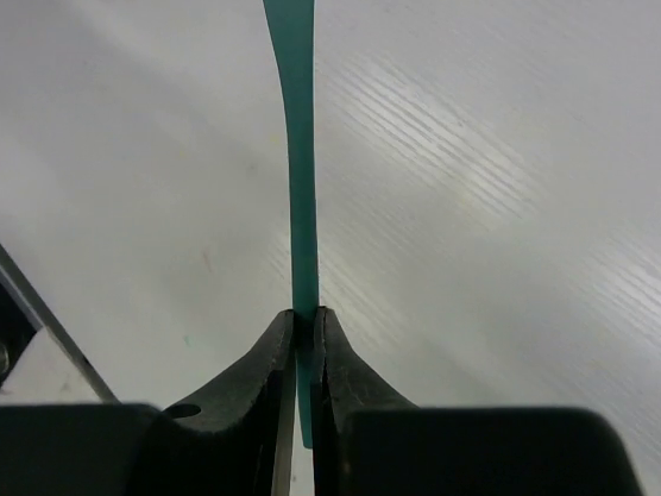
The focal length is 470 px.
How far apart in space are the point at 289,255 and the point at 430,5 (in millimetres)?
156

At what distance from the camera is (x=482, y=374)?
0.24 meters

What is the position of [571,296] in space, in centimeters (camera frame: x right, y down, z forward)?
(11.4, 2.3, 22.3)

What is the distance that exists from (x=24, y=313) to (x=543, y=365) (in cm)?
36.1

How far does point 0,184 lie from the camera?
1.211 feet

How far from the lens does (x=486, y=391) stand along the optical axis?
235 millimetres

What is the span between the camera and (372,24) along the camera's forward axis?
10.29 inches

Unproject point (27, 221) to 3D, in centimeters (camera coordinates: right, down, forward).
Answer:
(-23.4, -2.0, 35.7)

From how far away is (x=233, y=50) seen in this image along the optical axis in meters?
0.29

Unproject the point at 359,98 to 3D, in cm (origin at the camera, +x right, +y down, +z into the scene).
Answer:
(1.6, -8.3, 26.3)

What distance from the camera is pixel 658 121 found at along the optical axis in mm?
212

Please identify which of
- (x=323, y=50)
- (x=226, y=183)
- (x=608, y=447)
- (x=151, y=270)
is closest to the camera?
(x=608, y=447)

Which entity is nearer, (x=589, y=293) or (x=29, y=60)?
(x=589, y=293)

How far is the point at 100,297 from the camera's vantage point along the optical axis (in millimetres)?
330

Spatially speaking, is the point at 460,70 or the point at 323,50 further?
the point at 323,50

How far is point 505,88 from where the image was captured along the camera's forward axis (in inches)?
9.28

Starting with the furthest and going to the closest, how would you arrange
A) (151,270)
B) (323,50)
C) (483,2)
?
(151,270) > (323,50) > (483,2)

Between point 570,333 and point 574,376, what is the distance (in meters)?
0.02

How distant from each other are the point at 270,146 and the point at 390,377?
15.0 cm

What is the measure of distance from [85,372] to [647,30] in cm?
39.6

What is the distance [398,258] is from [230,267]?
0.11 meters

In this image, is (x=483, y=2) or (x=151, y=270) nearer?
(x=483, y=2)

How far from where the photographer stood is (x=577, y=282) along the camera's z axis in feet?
0.73
